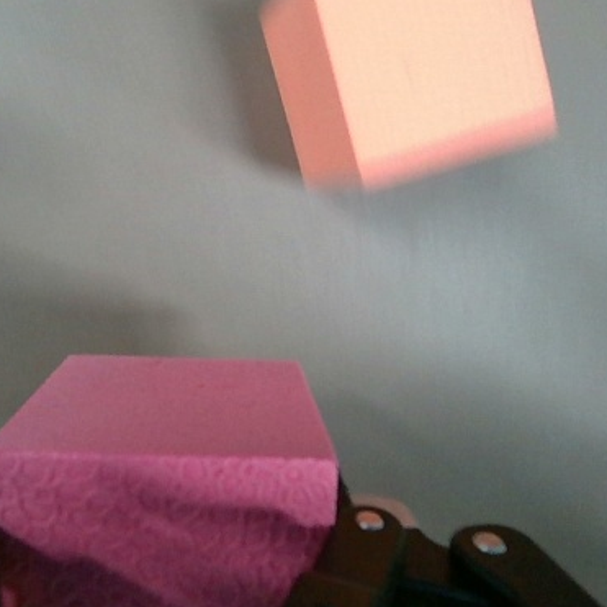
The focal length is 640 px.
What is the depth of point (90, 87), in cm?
21.9
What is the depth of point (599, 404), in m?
0.25
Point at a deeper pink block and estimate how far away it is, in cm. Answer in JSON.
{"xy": [159, 488], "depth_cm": 11.8}
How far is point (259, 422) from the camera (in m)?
0.13
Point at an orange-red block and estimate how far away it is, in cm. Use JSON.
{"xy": [400, 25], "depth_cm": 16.3}
